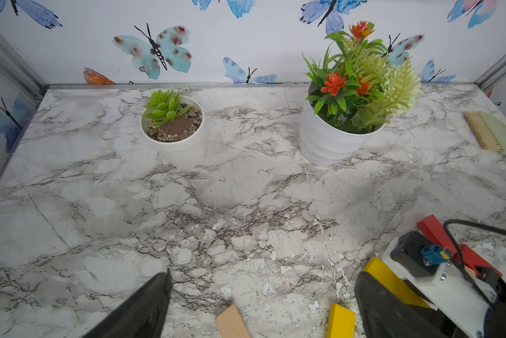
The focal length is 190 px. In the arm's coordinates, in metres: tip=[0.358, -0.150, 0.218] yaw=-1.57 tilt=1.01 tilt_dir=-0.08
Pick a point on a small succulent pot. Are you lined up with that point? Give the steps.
Small succulent pot: pixel (173, 128)
Spot straight below the gripper: (241, 287)
Error right in the picture ≈ -0.114 m
Error up in the picture ≈ 0.191 m
Picture right, in the arm's axes = (cos(yaw), sin(yaw)) = (cos(-1.57), sin(-1.57)) = (0.001, -1.000)
Picture up, in the arm's axes = (-sin(yaw), cos(yaw)) = (1.000, 0.001)
Move = error right × picture right + error up × picture up = -0.114 × (0.001, -1.000) + 0.191 × (1.000, 0.001) = (0.191, 0.114) m
Target = tip + move = (0.358, -0.150) + (0.191, 0.114) = (0.549, -0.036) m
Distance to move = √(0.191² + 0.114²) = 0.222 m
Lined up (within 0.02 m)? 0.222 ≥ 0.02, so no
